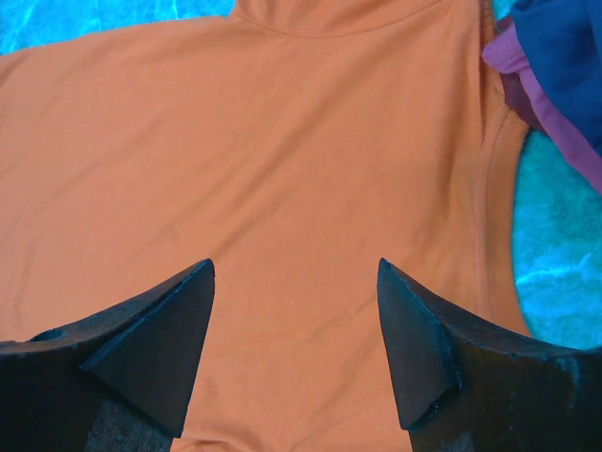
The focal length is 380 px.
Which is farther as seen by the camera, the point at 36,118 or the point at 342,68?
the point at 36,118

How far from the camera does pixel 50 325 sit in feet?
1.348

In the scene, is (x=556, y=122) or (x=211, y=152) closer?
(x=556, y=122)

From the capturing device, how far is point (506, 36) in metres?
0.234

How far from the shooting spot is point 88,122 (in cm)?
40.2

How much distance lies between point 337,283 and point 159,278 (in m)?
0.177

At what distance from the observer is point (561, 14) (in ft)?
0.615

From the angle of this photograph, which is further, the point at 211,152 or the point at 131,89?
the point at 131,89

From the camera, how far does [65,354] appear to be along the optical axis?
6.1 cm

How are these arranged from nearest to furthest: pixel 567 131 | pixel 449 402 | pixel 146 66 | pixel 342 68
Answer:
pixel 449 402, pixel 567 131, pixel 342 68, pixel 146 66

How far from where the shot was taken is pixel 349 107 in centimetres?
30.7

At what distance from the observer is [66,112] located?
414mm

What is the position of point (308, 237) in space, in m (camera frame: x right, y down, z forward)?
(0.007, 0.010, 0.316)

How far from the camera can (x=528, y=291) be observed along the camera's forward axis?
0.263 metres

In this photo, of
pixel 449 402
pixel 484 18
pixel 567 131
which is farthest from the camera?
pixel 484 18

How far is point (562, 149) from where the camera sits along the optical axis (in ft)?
0.758

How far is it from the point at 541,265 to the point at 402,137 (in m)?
0.137

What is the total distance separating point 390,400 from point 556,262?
0.160 m

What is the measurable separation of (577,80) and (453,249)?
0.131 meters

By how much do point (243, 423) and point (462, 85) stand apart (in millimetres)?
332

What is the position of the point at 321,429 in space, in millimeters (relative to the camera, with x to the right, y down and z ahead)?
(17, 168, 308)

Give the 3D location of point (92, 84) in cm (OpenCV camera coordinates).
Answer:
(-22.5, -15.3, 40.2)
